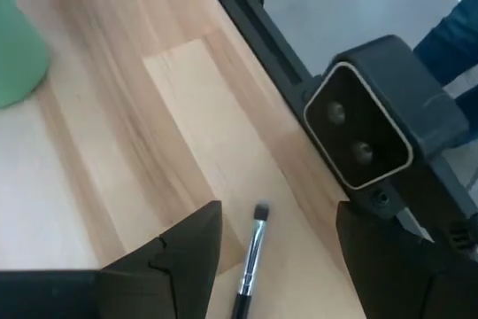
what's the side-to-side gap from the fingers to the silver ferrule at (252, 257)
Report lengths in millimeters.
left: 13mm
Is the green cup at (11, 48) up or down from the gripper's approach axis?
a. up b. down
a.
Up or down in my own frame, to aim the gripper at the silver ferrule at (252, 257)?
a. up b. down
b.
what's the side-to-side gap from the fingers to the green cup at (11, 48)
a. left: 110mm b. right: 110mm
a.
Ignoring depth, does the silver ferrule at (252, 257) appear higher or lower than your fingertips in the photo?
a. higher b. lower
b.
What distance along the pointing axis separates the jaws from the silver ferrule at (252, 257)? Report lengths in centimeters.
0.6cm
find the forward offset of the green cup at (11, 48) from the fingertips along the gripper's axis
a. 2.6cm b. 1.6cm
a.
